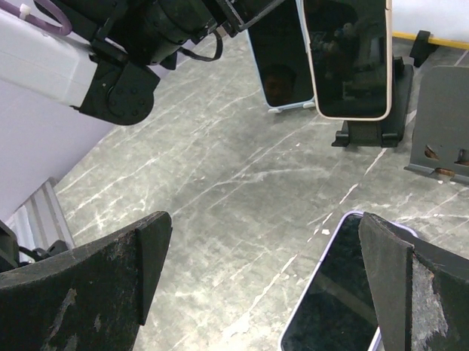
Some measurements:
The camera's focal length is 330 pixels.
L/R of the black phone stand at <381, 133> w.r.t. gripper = right
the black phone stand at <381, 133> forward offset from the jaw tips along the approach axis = 17.5cm
